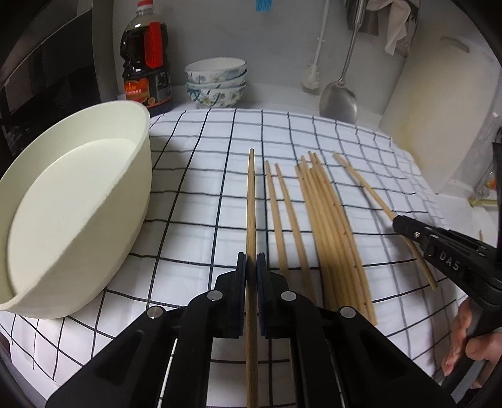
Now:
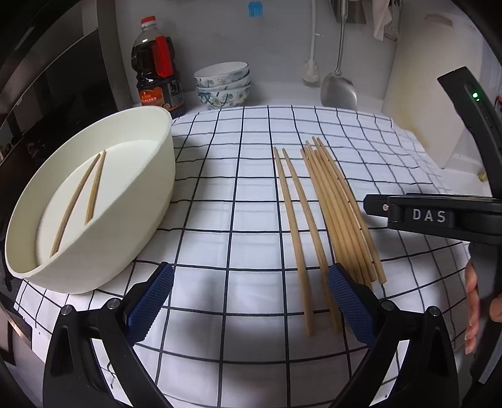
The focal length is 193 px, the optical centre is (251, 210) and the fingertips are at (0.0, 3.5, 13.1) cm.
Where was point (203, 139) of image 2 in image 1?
[186, 143]
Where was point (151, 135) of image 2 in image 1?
[128, 135]
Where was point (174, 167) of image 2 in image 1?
[150, 177]
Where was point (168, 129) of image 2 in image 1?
[145, 133]
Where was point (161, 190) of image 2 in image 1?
[134, 208]
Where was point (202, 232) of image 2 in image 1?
[179, 263]
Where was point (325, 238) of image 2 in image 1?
[317, 278]
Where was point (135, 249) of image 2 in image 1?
[107, 276]
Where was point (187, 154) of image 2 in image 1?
[167, 161]
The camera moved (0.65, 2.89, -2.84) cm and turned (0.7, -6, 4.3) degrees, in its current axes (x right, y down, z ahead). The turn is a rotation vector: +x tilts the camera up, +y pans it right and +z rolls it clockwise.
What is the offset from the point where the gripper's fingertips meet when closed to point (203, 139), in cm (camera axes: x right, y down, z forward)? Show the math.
In image 1: (186, 143)
Lens distortion: small
Without the rotation = (186, 143) rotated by (-0.7, 6, -4.3) degrees = (203, 152)
Parallax in y = 152 - 139 = 13 px
Pixels from centre = 152 - 210 = -58 px
Depth = (focal length * move down - pixels from centre * move ahead) / parallax = (193 * 2.89 - (-58) * (-2.84)) / 13 = (557.77 - 164.72) / 13 = 393.05 / 13 = 30.2 cm
Right of the camera ~ -8.1 cm
Down from the camera ~ -11.9 cm
Offset = (right, down, depth) - fingertips = (-8.1, -11.9, 30.2) - (0.0, 3.5, 13.1) = (-8.1, -15.4, 17.1) cm
If I closed now, would that point be between the fingertips? no
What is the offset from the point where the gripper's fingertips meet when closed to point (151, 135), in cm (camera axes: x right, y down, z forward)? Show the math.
In image 1: (128, 135)
Lens distortion: too large to triangulate
Estimated depth ~ 25.1 cm
Right of the camera ~ -15.3 cm
Down from the camera ~ -11.5 cm
Offset = (right, down, depth) - fingertips = (-15.3, -11.5, 25.1) - (0.0, 3.5, 13.1) = (-15.3, -15.0, 12.0) cm
If I closed now, would that point be between the fingertips? no
